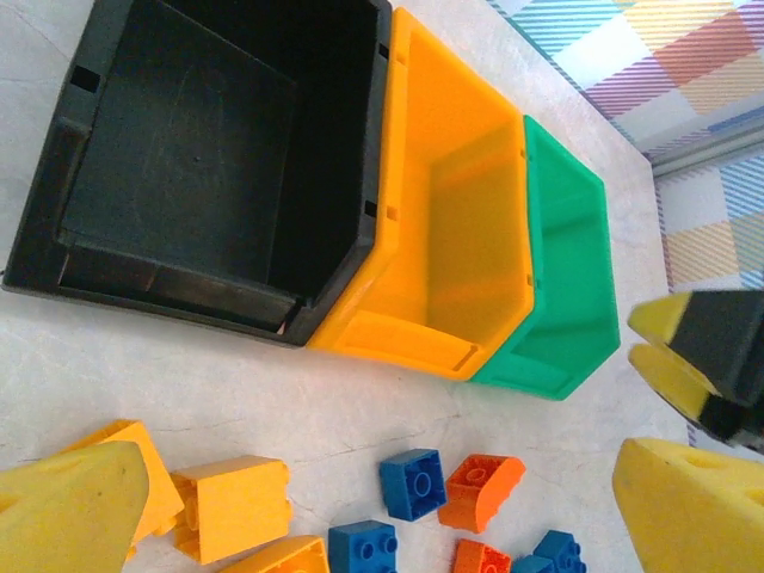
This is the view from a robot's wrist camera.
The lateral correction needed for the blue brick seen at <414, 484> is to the right.
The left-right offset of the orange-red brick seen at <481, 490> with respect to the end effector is 2.6 in right.
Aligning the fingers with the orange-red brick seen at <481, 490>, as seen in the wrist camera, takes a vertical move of 6.6 in down.
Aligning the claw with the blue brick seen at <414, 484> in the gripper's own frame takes 0.9 in right and 5.7 in down.
